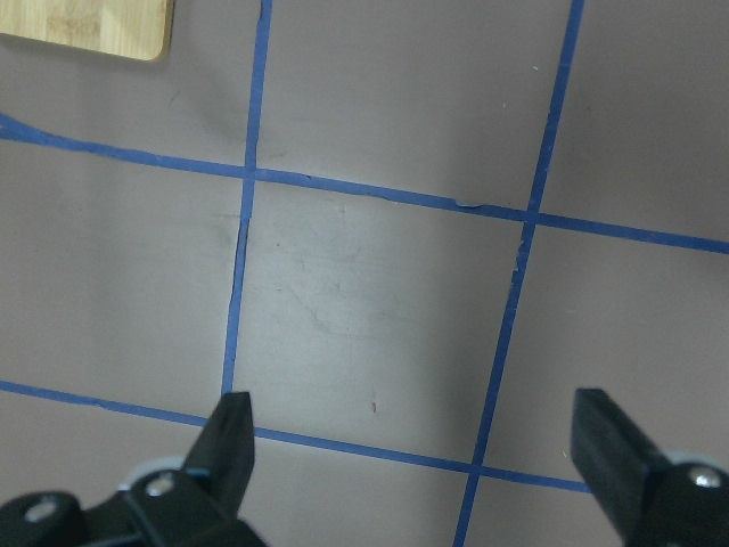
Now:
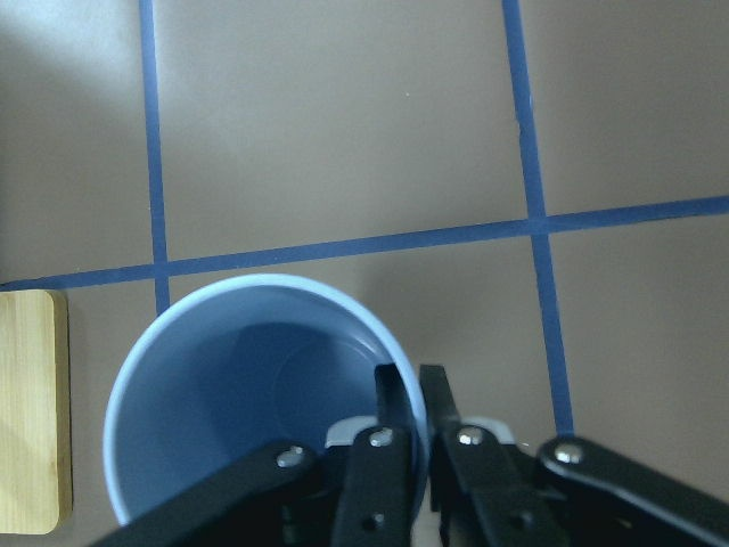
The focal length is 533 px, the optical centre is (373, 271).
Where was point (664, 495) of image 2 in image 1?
on the gripper
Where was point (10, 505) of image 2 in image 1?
[118, 30]
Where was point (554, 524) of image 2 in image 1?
on the gripper
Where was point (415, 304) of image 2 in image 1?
out of view
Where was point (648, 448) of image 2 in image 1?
[617, 89]
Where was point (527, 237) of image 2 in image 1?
out of view
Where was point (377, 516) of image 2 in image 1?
on the gripper
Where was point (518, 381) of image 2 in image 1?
[547, 20]
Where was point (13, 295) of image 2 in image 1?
out of view
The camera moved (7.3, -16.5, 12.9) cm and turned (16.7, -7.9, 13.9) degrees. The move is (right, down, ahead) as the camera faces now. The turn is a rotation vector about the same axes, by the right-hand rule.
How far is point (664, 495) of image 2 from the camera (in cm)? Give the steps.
Match in image 1: it moves with the camera, so can't triangulate
Estimated depth ~ 9.4 cm
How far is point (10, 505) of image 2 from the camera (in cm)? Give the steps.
Match in image 1: (118, 30)
Lens distortion: small
With the camera's turn undone = (118, 30) rotated by (-16.7, 7.9, -13.9) degrees = (190, 257)
Disparity in y = 257 - 505 = -248 px
Pixels from centre = 257 - 271 = -14 px
Depth = (focal length * move down - pixels from centre * move ahead) / disparity = (533 * (-16.5) - (-14) * 12.9) / (-248) = (-8794.5 - (-180.6)) / (-248) = -8613.9 / (-248) = 34.7 cm
